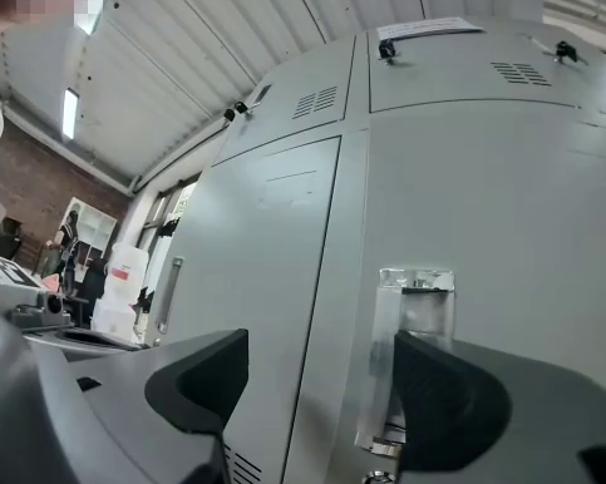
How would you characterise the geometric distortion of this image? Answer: Noticeable wide-angle lens distortion.
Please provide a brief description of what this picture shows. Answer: A wide-angle view shows the two dark-tipped jaws of a gripper in front of a tall grey metal cabinet, with a cluttered room and a brick wall visible in the background on the left.
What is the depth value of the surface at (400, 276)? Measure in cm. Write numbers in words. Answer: Ten centimetres.
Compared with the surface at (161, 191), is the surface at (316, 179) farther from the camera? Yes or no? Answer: No.
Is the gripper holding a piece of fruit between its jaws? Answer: No, there is no fruit between the jaws.
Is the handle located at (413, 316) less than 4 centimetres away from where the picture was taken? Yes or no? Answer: No.
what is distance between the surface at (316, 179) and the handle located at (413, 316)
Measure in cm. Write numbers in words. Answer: Fourteen centimetres.
